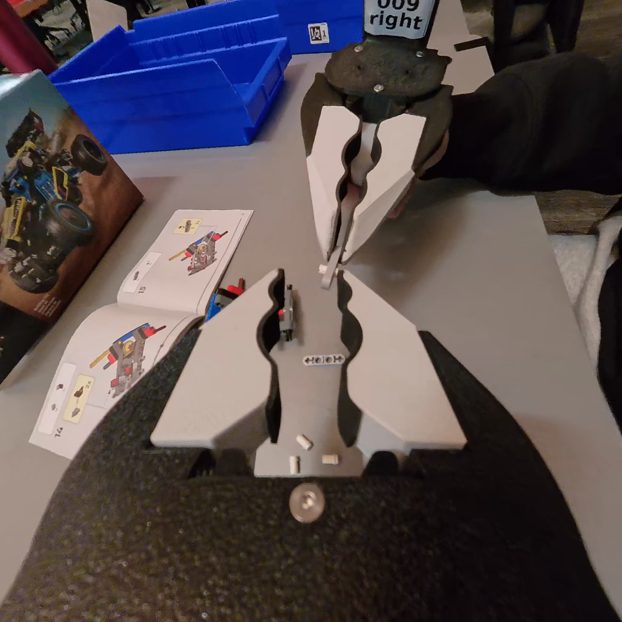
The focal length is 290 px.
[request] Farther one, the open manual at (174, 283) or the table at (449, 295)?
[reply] the open manual
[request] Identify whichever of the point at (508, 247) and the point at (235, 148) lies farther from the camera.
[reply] the point at (235, 148)
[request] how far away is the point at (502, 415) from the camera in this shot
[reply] 7.0 centimetres
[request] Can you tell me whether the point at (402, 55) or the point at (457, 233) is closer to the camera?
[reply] the point at (402, 55)
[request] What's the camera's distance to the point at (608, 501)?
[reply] 15.2 centimetres
